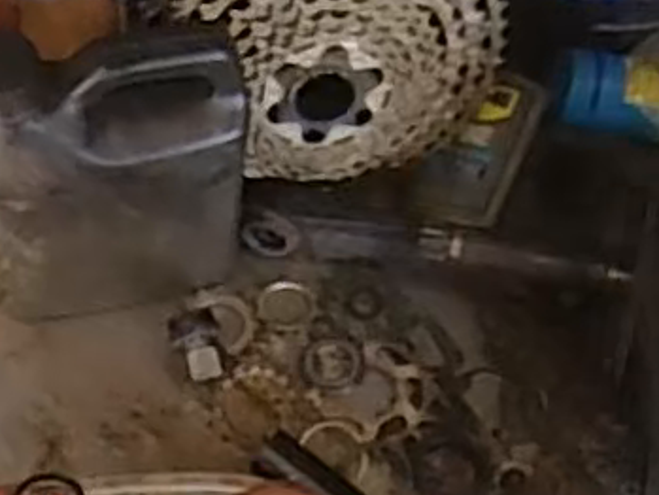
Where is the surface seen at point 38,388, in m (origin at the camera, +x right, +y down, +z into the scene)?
(-0.155, 0.075, 0.609)

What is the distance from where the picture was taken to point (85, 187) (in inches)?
20.57

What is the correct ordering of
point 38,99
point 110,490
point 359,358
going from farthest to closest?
1. point 359,358
2. point 110,490
3. point 38,99

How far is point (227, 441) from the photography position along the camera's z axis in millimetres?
610

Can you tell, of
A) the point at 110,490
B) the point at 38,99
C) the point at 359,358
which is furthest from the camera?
the point at 359,358

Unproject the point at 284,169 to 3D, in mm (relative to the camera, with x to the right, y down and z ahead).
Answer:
(-25, -43, 647)

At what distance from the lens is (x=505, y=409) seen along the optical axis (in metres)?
0.64

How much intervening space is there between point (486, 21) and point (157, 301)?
0.760 feet

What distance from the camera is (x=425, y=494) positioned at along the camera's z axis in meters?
0.60

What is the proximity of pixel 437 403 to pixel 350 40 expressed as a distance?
0.653 feet

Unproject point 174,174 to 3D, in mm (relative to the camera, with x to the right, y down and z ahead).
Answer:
(-72, -34, 536)

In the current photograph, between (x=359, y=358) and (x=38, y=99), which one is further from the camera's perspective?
(x=359, y=358)

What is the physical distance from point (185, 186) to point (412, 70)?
14.2 centimetres

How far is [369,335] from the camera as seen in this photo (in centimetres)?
64.8

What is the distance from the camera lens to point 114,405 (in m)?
0.61

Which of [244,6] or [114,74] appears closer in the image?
[114,74]

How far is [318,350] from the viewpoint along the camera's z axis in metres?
0.64

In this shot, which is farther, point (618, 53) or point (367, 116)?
point (618, 53)

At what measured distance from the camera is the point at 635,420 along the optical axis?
593 millimetres

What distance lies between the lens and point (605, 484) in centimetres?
60.9

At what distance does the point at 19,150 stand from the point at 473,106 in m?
0.27

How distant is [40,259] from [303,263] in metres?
0.16

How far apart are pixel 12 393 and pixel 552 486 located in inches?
11.24
